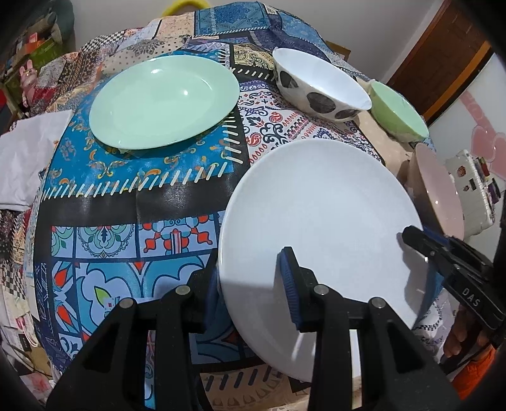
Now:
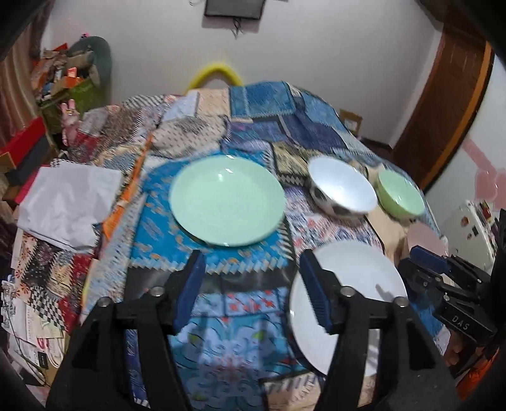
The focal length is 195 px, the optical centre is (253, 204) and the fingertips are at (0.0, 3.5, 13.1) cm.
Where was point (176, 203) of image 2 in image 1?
[96, 112]
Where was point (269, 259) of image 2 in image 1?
[205, 164]
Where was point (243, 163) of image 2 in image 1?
[186, 58]
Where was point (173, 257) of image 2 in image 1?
[82, 179]
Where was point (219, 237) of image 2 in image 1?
[138, 141]
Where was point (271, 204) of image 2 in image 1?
[217, 94]
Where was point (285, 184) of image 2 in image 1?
[242, 77]
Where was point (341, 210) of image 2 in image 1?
[321, 102]
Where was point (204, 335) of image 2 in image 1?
[112, 290]
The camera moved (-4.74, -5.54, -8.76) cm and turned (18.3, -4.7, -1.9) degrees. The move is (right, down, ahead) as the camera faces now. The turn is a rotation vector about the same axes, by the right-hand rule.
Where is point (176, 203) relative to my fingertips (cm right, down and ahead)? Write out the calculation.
Match in image 1: (96, 112)
Lens distortion: too large to triangulate
Depth by eye ≈ 27.8 cm
Right of the camera ≈ -11.6 cm
Down from the camera ≈ -0.2 cm
From the fingertips = (right, down, depth) − fingertips = (-11.6, -0.2, 27.8) − (0.0, 3.5, 13.1) = (-11.6, -3.7, 14.7) cm
Between the fingers? no
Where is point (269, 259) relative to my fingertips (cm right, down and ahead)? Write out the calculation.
Match in image 1: (205, 164)
Lens distortion: small
With the camera's turn undone = (205, 164) rotated by (-18.3, 4.7, 1.9) degrees = (223, 226)
Parallax in x = 223 − 269 = -46 px
Pixels from centre = 223 − 253 = -30 px
Depth = (focal length × move right − pixels from centre × move ahead) ÷ parallax = (195 × (-4.74) − (-30) × (-8.76)) ÷ (-46) = (-924.3 − 262.8) ÷ (-46) = -1187.1 ÷ (-46) = 25.8 cm
Right of the camera ≈ 2.1 cm
Down from the camera ≈ 7.6 cm
From the fingertips = (right, down, depth) − fingertips = (2.1, 7.6, 25.8) − (0.0, 3.5, 13.1) = (2.1, 4.1, 12.7) cm
Between the fingers? no
